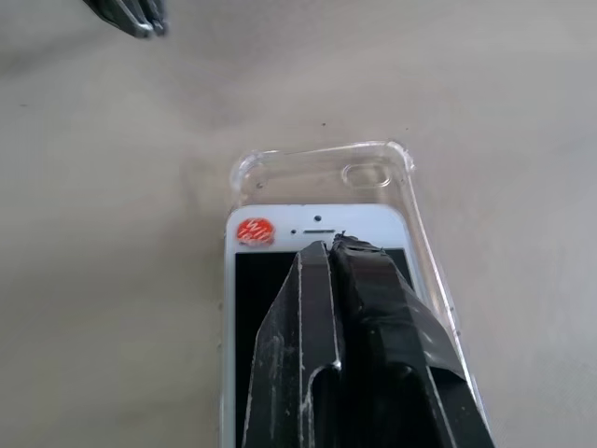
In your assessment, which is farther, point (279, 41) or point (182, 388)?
point (279, 41)

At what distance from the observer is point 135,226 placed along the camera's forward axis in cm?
11.1

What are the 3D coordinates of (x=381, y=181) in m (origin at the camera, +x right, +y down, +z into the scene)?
(0.030, -0.014, 0.125)

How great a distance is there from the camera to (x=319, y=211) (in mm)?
114

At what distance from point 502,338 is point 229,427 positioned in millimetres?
76

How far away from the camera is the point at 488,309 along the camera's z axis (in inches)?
4.11

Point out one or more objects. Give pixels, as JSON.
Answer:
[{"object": "clear plastic phone case", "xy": [401, 178]}]

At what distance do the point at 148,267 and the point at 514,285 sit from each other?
0.351ft

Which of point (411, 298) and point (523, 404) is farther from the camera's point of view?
point (523, 404)

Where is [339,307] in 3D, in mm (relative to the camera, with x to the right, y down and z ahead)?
(8, 15, 66)

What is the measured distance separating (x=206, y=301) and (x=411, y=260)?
2.39 inches

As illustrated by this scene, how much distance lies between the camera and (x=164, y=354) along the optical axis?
0.095 metres

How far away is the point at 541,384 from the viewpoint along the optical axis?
9.5cm

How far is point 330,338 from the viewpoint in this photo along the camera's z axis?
0.059 m

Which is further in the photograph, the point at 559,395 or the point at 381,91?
the point at 381,91

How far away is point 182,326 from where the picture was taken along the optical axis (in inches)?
3.90

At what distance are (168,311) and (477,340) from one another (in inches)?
3.34

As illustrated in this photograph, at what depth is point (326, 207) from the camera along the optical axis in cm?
11.5
